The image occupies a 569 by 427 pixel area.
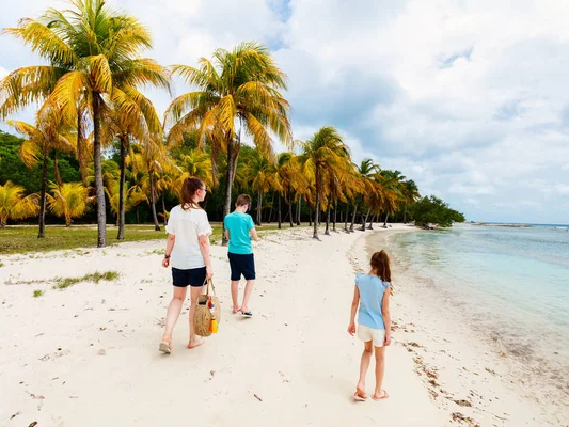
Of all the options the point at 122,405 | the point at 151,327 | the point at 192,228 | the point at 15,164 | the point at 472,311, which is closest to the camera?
the point at 122,405

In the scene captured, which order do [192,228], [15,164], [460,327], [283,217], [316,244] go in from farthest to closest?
[283,217] → [15,164] → [316,244] → [460,327] → [192,228]

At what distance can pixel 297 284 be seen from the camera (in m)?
7.63

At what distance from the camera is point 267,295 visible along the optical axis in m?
6.33

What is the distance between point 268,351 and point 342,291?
13.2 feet

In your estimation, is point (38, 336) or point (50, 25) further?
point (50, 25)

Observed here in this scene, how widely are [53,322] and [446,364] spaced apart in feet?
18.7

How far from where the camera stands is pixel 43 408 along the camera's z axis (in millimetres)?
2460

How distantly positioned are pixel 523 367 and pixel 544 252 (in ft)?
91.0

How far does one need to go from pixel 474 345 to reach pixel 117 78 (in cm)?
1372

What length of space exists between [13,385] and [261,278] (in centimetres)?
541

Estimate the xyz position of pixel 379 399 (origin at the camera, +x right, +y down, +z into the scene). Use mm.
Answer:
(1002, 1957, 3006)

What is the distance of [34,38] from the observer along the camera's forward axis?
9.07 meters

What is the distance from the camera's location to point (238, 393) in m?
2.90

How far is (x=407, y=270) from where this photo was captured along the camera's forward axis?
12919 millimetres

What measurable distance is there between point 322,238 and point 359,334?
21.3m

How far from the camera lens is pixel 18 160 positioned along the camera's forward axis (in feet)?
90.4

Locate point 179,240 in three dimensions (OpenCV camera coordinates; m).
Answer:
(-1.19, 0.31, 3.34)

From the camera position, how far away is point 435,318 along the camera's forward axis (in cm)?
676

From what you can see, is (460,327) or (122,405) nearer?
(122,405)

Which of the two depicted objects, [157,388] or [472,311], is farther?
[472,311]

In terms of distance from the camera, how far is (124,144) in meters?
14.5

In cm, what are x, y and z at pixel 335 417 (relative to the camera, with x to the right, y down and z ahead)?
(48, 191, 269)
